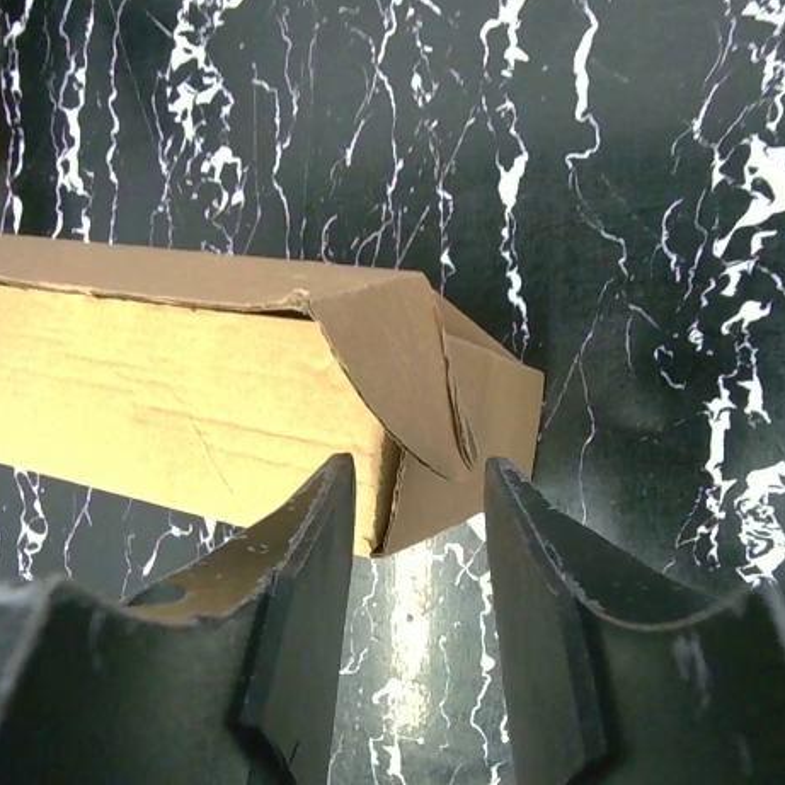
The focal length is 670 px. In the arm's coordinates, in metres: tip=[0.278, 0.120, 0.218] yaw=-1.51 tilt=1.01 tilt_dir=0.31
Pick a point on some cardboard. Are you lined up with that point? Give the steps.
Cardboard: pixel (167, 377)
Going straight down, the gripper lands at: (569, 457)
Offset right in the picture ~ -0.086 m
Offset up in the picture ~ 0.026 m
Picture right, in the arm's axes = (cos(yaw), sin(yaw)) = (cos(-1.51), sin(-1.51)) = (0.061, -0.998)
Picture up, in the arm's axes = (-sin(yaw), cos(yaw)) = (0.998, 0.061)
Move = offset right * picture right + offset up * picture up = -0.086 * (0.061, -0.998) + 0.026 * (0.998, 0.061) = (0.021, 0.087) m
New position = tip + move = (0.278, 0.120) + (0.021, 0.087) = (0.299, 0.207) m
Distance to move = sqrt(0.021**2 + 0.087**2) = 0.089 m
Lined up (within 0.02 m)? 0.089 >= 0.02, so no
